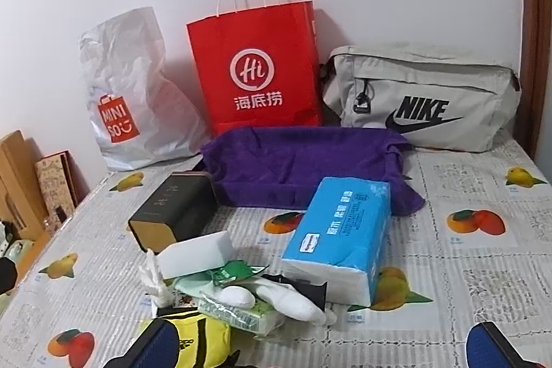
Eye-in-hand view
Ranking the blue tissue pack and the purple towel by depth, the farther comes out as the purple towel.
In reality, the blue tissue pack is 9.2 centimeters wide.
